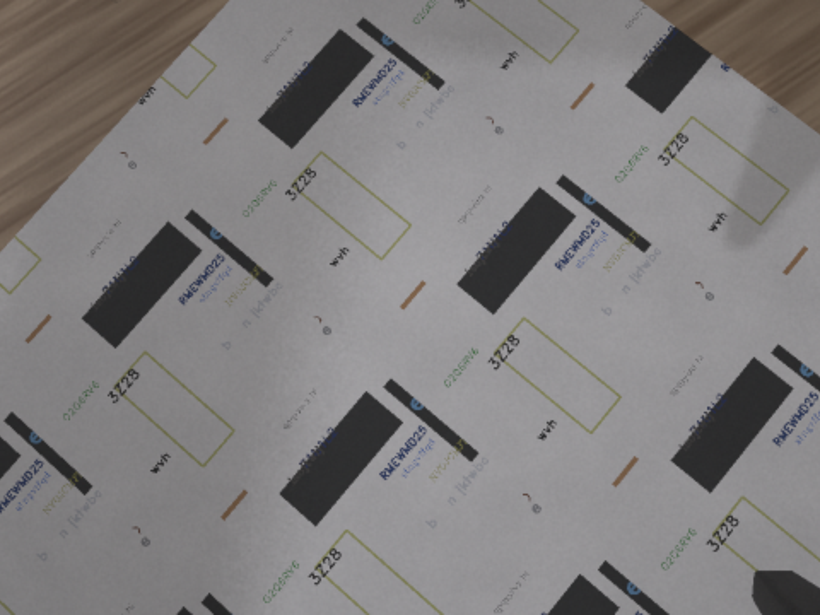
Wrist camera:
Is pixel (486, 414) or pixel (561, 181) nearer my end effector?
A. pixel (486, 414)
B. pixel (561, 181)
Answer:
A.
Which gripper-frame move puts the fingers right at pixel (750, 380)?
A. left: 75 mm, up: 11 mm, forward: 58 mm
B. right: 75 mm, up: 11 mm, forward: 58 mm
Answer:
B.
